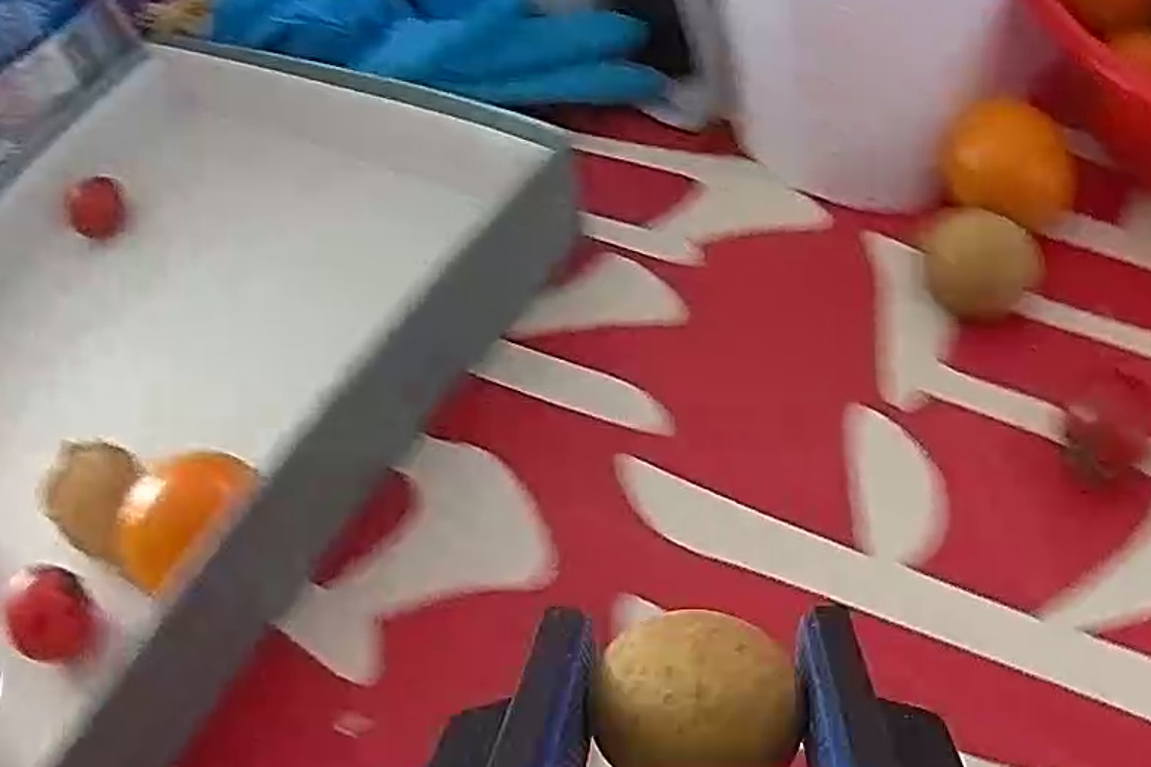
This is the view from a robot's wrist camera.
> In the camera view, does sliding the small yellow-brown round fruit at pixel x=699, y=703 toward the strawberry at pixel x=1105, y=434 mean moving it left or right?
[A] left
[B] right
B
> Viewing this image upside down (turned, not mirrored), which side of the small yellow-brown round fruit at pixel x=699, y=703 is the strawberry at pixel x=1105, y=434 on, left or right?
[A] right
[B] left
B
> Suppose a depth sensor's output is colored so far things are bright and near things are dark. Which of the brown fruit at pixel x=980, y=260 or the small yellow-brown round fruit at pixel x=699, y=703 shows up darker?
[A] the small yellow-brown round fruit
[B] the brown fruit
A
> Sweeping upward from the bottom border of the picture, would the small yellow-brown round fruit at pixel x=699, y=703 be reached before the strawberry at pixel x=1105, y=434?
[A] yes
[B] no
A
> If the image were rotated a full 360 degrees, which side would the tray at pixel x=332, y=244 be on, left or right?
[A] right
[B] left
B
